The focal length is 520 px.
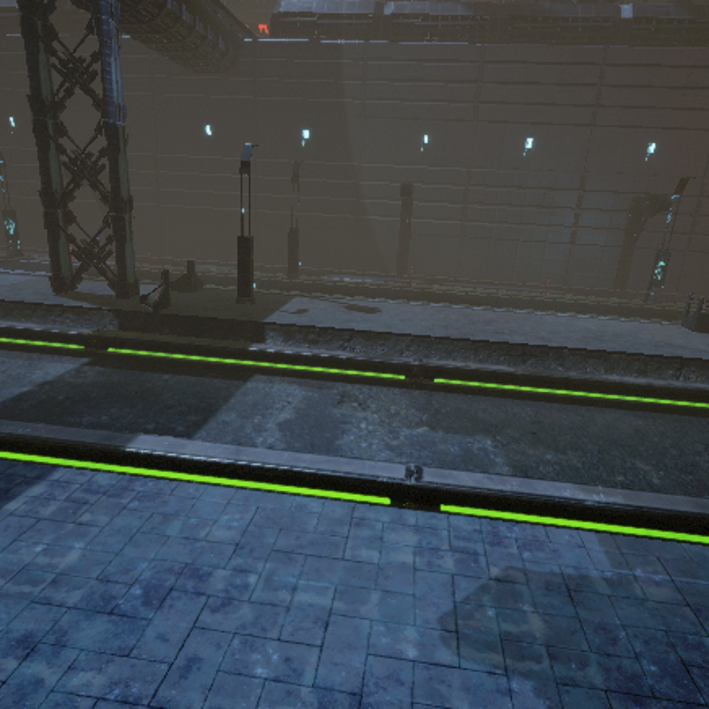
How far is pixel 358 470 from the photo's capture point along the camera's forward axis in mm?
8659

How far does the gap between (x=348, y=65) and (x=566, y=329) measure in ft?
62.1

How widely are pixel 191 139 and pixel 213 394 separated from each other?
22135 mm

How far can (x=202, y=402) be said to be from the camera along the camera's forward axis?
1301cm

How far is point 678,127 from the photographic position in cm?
2682

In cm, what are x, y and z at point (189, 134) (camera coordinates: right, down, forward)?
(-952, -1265, 3013)

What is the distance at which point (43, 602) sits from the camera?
5055mm

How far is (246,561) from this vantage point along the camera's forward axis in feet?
19.0

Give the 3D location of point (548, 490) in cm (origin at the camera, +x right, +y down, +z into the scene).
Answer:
(314, 221, 841)

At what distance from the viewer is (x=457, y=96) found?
27688 mm

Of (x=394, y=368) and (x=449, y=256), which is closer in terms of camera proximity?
(x=394, y=368)

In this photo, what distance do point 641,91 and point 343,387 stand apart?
23.7 metres

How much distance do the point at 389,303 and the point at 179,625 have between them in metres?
17.5

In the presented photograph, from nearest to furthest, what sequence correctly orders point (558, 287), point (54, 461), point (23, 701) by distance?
point (23, 701) → point (54, 461) → point (558, 287)

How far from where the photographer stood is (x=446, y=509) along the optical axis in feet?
28.2

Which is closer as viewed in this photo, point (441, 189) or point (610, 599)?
point (610, 599)

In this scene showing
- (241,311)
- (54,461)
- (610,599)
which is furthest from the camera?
(241,311)

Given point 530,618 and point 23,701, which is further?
point 530,618

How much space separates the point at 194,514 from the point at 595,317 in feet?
61.5

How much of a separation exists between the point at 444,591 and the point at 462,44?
28.6 meters

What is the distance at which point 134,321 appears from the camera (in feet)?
57.4

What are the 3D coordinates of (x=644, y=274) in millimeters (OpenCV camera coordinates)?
(16074, -4427, 29097)

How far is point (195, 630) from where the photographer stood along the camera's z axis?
4841 millimetres
